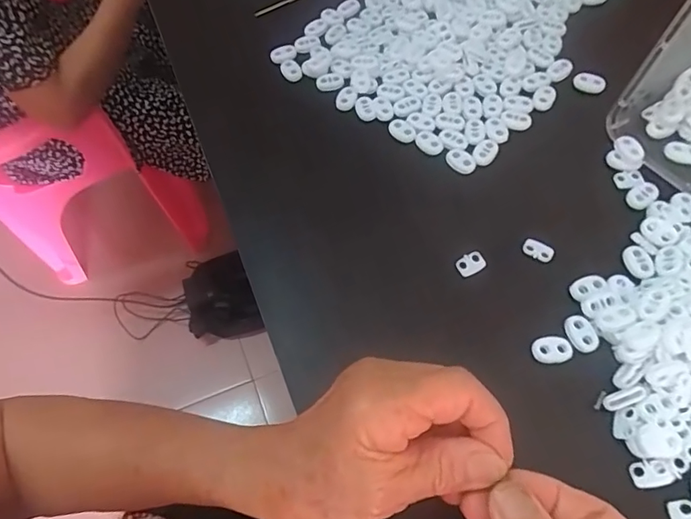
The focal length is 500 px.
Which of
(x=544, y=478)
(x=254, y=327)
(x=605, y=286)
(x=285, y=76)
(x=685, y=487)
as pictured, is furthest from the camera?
(x=254, y=327)

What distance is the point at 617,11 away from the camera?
449mm

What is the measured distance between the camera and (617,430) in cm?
29.0

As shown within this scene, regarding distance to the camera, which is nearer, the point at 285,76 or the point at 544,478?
the point at 544,478

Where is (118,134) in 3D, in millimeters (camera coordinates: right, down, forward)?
(-396, -217, 845)

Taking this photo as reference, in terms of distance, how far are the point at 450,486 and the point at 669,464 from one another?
0.461 feet

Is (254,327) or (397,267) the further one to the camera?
(254,327)

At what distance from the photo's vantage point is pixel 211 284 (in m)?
1.10

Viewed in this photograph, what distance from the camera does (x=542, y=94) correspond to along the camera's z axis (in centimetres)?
40.1

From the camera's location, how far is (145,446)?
26.6 centimetres

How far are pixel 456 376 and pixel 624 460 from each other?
0.14 meters

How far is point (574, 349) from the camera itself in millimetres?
311

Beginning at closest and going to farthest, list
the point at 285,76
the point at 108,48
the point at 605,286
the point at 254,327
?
the point at 605,286
the point at 285,76
the point at 108,48
the point at 254,327

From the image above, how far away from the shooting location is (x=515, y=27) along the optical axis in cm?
43.2

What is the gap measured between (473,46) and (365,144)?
4.96 inches

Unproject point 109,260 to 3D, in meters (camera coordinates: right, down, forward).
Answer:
(-0.559, 0.003, 1.142)

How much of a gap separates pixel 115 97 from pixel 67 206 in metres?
0.28

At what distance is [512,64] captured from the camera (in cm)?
41.3

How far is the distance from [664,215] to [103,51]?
720mm

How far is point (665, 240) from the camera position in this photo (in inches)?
13.32

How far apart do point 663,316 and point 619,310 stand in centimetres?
2.2

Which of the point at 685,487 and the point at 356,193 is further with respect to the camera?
the point at 356,193

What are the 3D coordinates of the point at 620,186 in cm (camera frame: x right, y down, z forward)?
(19.2, -5.1, 36.7)
